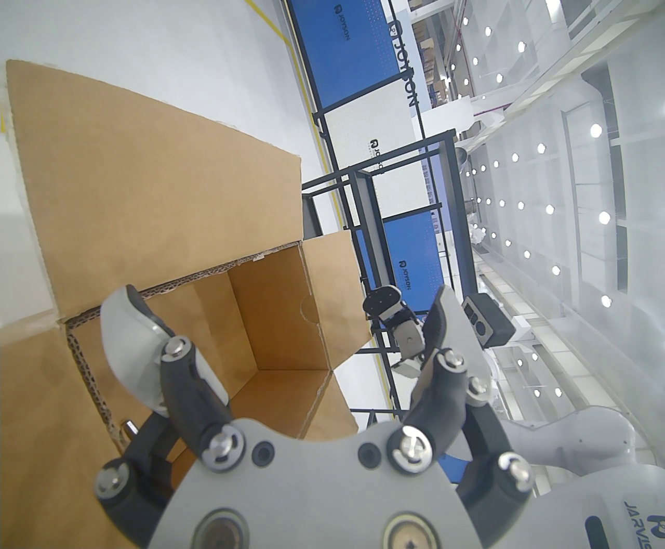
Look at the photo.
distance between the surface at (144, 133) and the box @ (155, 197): 38 millimeters
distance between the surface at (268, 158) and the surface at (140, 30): 1457 millimeters
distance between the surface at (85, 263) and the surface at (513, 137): 6755 millimeters
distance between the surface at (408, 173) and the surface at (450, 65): 3684 millimeters
